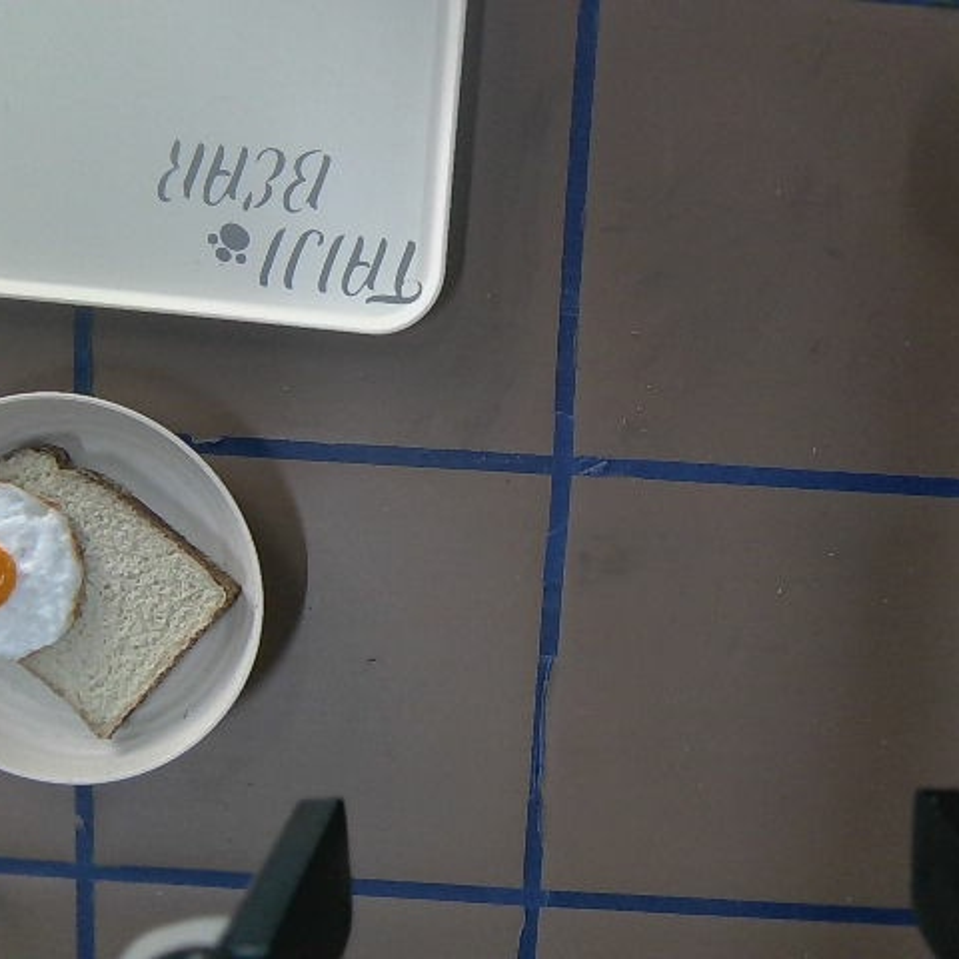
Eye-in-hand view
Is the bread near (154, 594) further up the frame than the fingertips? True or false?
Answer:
True.
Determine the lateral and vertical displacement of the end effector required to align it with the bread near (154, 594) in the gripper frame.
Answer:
21.5 centimeters left, then 2.8 centimeters down.
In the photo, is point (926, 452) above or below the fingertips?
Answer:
Above.
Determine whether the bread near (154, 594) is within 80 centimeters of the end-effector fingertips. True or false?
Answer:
True.
